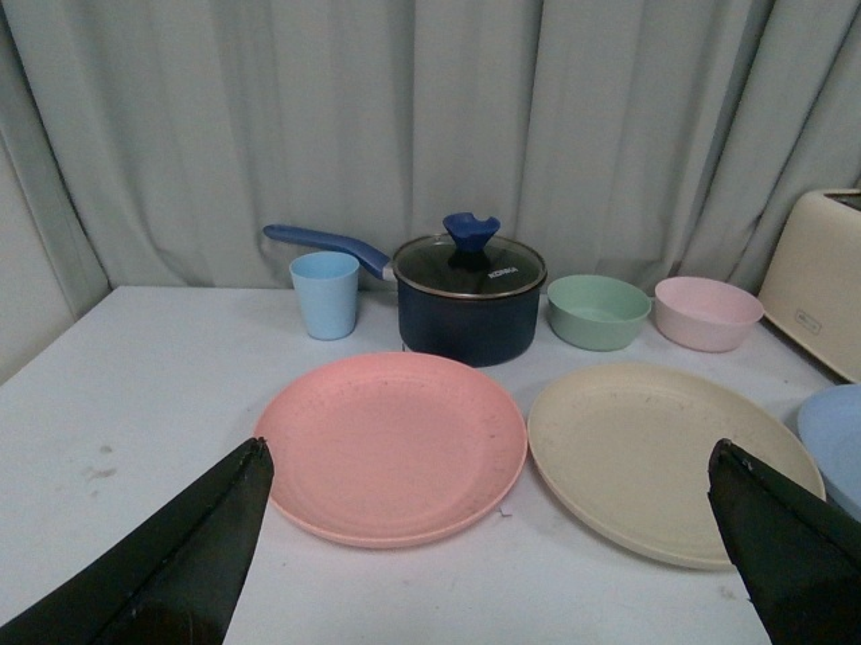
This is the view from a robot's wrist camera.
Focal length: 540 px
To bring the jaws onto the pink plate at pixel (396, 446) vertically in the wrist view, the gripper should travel 25 cm down.
